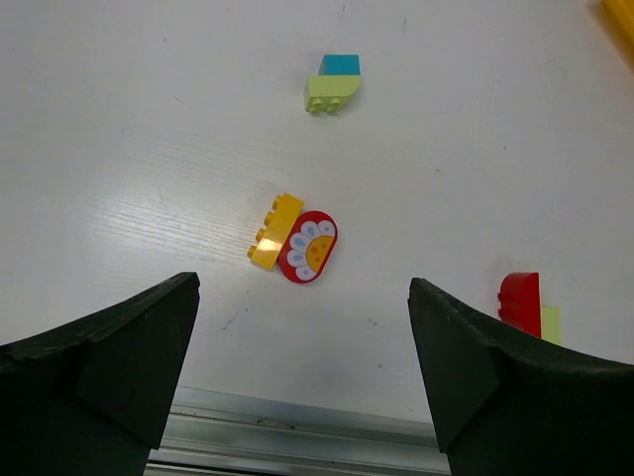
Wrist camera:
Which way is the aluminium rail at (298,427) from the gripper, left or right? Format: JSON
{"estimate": "left"}
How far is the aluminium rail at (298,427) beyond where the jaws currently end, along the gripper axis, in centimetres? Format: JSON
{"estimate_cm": 1.0}
